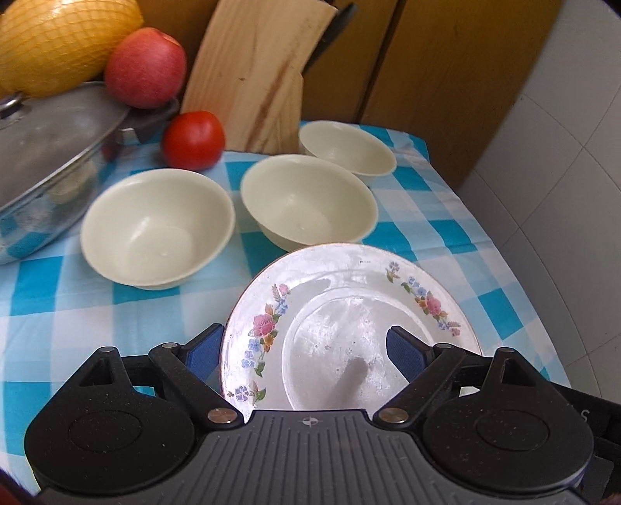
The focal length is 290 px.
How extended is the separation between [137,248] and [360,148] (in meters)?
0.27

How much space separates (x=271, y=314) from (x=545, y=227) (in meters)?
0.60

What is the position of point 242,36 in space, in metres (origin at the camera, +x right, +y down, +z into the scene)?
(-0.065, -0.220, 0.213)

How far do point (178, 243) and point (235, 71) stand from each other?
0.601 ft

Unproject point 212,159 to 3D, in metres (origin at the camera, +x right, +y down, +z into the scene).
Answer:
(-0.099, -0.105, 0.272)

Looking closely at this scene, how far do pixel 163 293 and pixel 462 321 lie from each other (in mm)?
217

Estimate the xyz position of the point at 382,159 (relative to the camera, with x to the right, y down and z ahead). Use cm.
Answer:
(8.6, -12.4, 32.3)

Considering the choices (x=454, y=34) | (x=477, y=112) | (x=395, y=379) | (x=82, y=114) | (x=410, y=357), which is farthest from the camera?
(x=477, y=112)

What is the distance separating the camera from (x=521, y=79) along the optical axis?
1.299 ft

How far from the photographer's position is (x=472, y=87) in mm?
408

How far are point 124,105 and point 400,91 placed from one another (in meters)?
0.40

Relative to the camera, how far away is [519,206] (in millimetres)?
514

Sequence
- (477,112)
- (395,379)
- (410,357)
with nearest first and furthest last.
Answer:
(410,357), (395,379), (477,112)

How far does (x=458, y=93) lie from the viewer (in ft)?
1.36

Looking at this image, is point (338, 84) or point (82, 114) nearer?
point (82, 114)

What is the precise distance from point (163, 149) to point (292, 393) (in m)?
0.25

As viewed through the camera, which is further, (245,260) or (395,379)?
(245,260)

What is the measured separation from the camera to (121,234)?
7.60 inches

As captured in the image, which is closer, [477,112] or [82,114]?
[82,114]

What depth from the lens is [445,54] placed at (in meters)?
0.34

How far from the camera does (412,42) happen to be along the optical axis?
32.1cm

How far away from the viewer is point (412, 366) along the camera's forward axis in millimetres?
113

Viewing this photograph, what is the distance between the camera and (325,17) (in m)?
0.21
